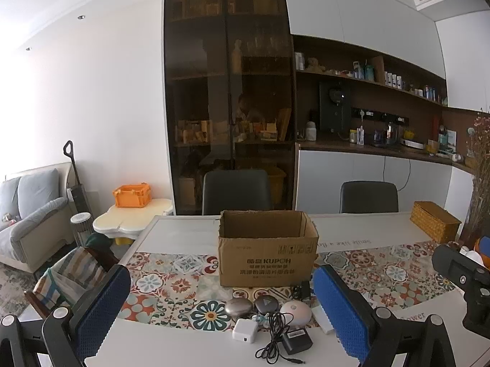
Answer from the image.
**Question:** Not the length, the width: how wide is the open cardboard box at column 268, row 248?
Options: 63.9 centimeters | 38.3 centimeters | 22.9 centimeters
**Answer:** 22.9 centimeters

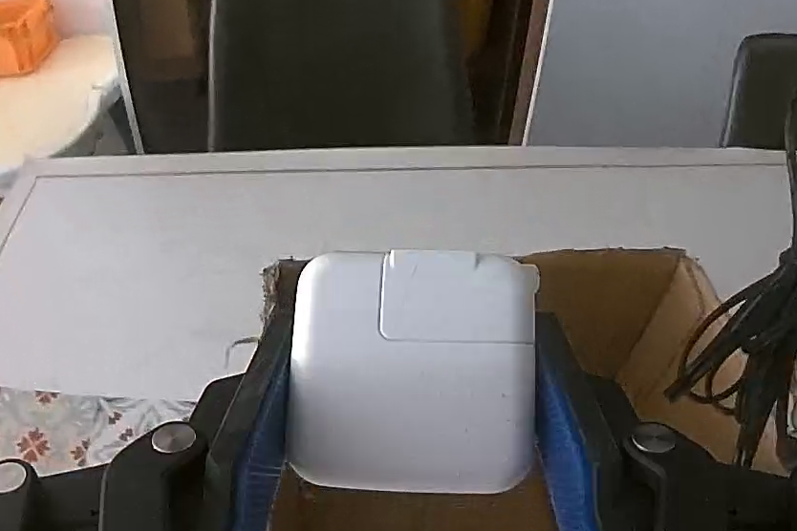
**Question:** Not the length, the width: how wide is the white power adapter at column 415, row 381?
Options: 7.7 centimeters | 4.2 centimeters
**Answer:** 4.2 centimeters

